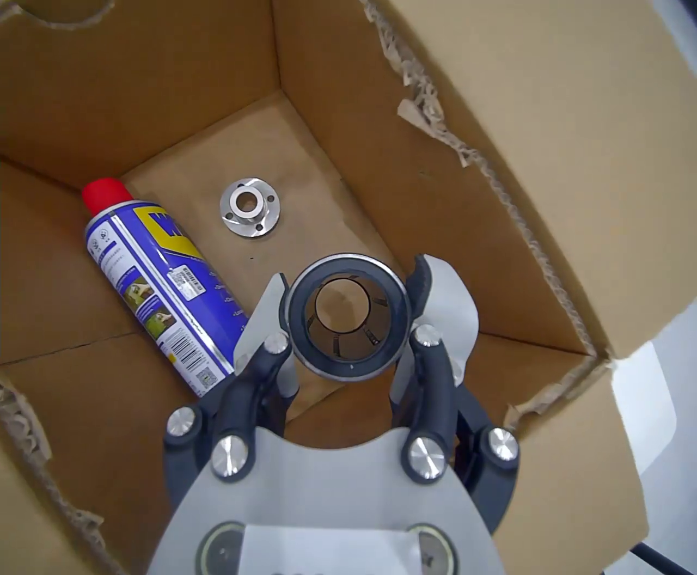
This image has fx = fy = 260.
Is the open cardboard box at <490, 136> farther from the camera than the small metal flange at <249, 211>, or is it the other way around? -> the small metal flange
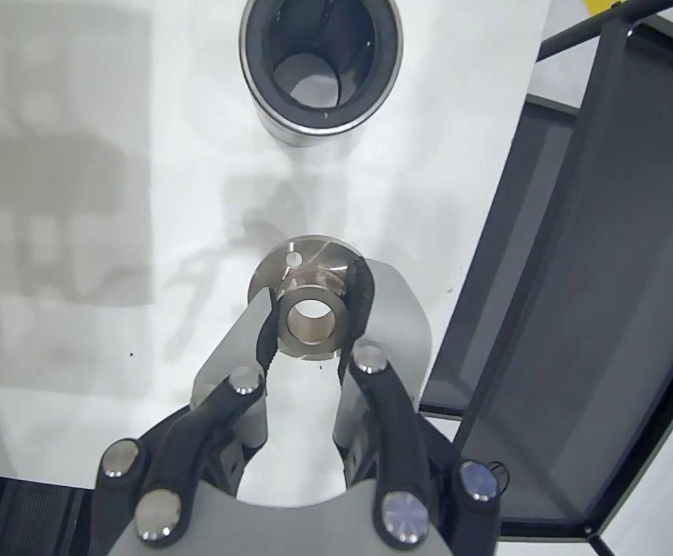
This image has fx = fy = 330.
Is the point at <113, 322> farther from the camera than the small flanged metal bushing at <307, 331>, or is it the other way around? -> the point at <113, 322>
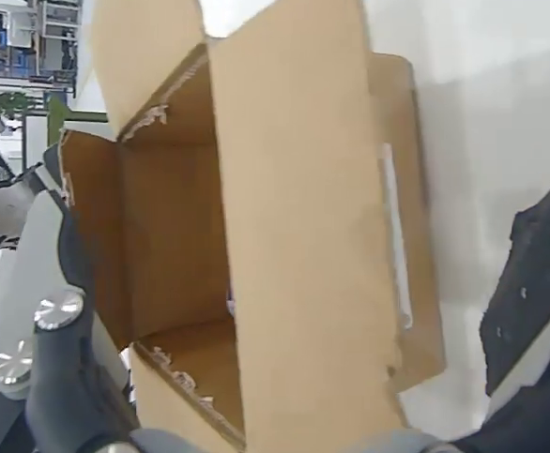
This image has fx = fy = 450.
Is the point at <56, 56> farther from the camera than the box at <279, 181>, or is it the other way around? -> the point at <56, 56>
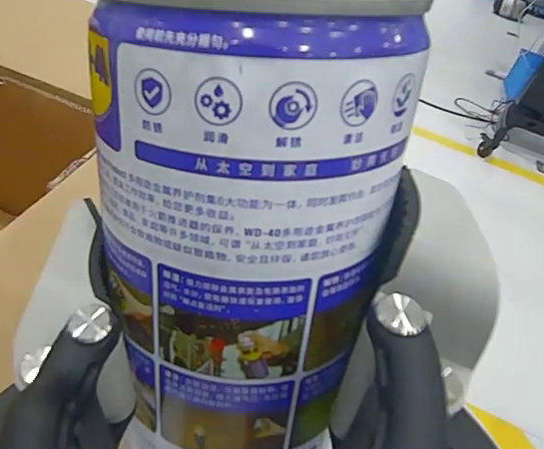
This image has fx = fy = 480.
Is the point at <389, 373> farther from the camera than the point at <508, 148>, or is it the other way around? -> the point at <508, 148>
